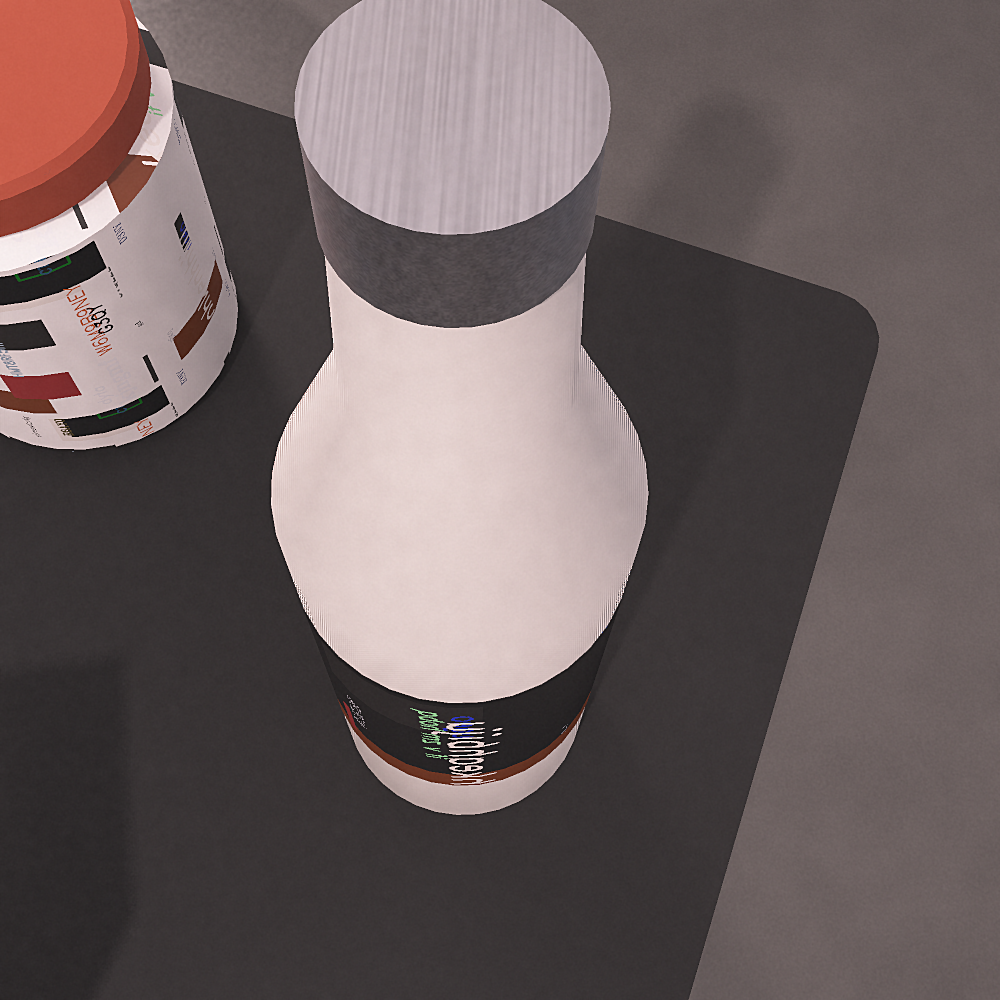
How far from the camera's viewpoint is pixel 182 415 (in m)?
0.37

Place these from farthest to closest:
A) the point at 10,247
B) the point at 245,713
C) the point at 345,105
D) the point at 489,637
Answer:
1. the point at 245,713
2. the point at 10,247
3. the point at 489,637
4. the point at 345,105

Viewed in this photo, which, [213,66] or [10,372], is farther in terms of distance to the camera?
[213,66]

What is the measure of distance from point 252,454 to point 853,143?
0.20 m

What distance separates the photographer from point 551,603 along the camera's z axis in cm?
19.6

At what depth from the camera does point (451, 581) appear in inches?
7.33

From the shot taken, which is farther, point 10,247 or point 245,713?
point 245,713

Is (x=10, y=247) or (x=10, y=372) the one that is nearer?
(x=10, y=247)

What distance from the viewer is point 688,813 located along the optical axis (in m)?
0.33

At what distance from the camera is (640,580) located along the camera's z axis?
35.3cm

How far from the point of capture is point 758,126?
0.41 metres

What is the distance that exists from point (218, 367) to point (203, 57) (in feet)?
0.38

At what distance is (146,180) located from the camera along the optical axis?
286mm

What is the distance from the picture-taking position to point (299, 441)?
0.639 feet

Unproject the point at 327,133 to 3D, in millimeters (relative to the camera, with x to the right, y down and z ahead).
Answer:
(-16, -34, 125)

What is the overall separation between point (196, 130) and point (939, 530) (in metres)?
0.25

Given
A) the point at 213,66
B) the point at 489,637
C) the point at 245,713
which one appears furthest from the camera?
the point at 213,66

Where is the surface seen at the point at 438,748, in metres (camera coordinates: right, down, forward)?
(-0.012, 0.048, 0.258)

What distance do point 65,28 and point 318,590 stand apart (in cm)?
14.7

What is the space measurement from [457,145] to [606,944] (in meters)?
0.24

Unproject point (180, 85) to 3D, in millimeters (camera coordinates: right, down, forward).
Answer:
(-98, -127, 411)

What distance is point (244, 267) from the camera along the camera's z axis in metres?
0.39

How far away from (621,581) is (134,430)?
0.622 ft
